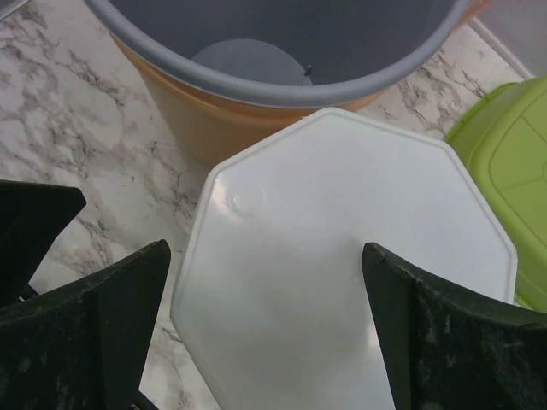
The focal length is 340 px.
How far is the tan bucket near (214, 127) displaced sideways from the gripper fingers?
left by 3.7 cm

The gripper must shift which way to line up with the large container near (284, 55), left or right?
right

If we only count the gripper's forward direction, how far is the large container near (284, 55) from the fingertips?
38.4 cm

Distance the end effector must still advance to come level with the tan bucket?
11.0 cm

